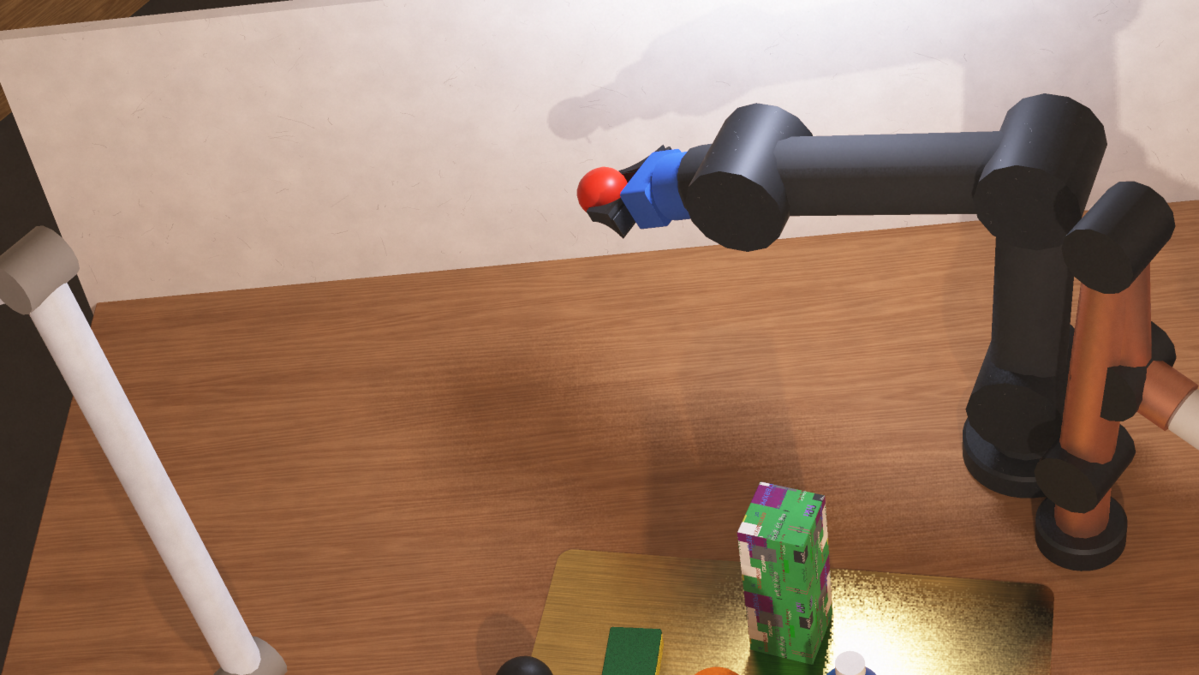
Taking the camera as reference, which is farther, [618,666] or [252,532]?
[252,532]

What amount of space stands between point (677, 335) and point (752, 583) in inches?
20.73

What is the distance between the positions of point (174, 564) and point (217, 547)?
1.381 feet

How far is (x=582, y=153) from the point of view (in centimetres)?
259.4

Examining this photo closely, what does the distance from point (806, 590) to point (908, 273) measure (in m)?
0.642

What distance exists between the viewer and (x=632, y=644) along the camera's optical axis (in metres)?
2.206

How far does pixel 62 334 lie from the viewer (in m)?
1.825

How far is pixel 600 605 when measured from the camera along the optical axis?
7.496ft

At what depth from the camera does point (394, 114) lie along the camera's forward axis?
255.0 centimetres

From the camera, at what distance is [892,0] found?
2.436 m

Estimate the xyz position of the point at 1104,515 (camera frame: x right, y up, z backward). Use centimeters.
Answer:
(54.6, -19.2, -221.4)

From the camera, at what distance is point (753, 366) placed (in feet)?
8.299

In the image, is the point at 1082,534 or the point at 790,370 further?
the point at 790,370

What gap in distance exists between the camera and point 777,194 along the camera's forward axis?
2126mm

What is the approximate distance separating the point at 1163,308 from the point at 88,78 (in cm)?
134.9

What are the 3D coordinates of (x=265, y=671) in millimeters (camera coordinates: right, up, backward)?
(-345, -344, -2111)

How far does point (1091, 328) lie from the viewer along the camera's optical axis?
79.09 inches

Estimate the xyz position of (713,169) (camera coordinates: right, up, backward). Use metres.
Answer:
(0.119, 0.175, -2.132)

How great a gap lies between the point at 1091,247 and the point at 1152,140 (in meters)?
0.720

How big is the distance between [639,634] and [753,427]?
0.350 meters
